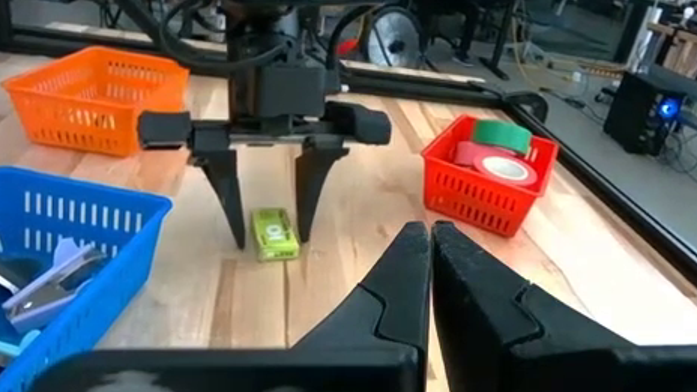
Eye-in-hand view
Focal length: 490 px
Can you tell how far the spot at (x=397, y=227) is from the camera (cm)? No need to be exact.
=> 44 cm
The spot at (x=464, y=223) is how far from the camera (cm)? No need to be exact.
=> 47 cm
Could you check which is nearer to the camera, the spot at (x=15, y=377) or the spot at (x=672, y=35)?
=> the spot at (x=15, y=377)
Tell me the distance from the viewpoint to the spot at (x=313, y=111). I need it in cm. No need to be exact.
=> 33 cm
Identify whichever of the spot at (x=688, y=280) and the spot at (x=562, y=29) lies farther from the camera.
=> the spot at (x=562, y=29)
